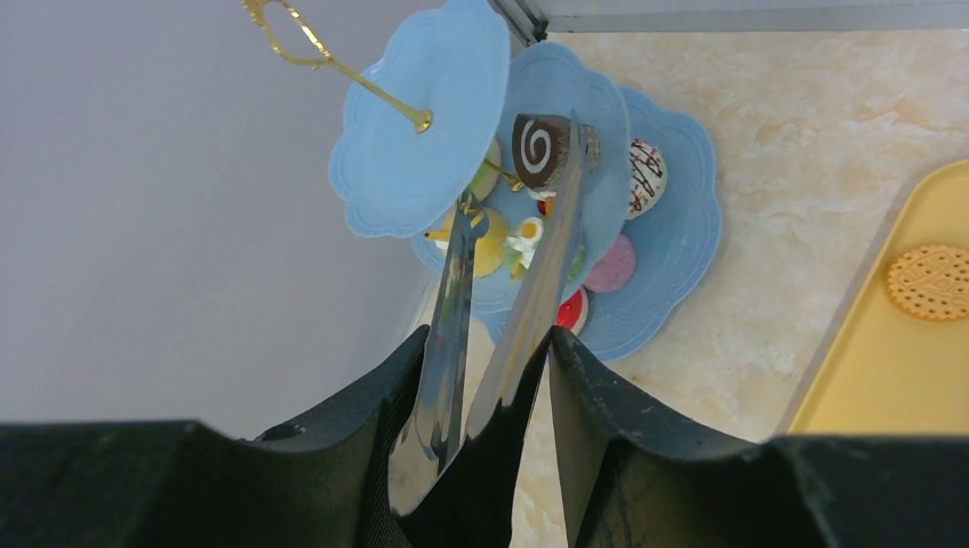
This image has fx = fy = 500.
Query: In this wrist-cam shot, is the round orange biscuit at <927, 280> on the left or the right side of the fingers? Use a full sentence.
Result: To reach the round orange biscuit at <927, 280>, the hand has to go right.
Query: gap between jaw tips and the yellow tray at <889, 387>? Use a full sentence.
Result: The yellow tray at <889, 387> is located 11.4 in from the end effector's fingertips.
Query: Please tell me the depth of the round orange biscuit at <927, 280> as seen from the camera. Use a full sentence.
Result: The round orange biscuit at <927, 280> appears at a camera distance of 11.6 in.
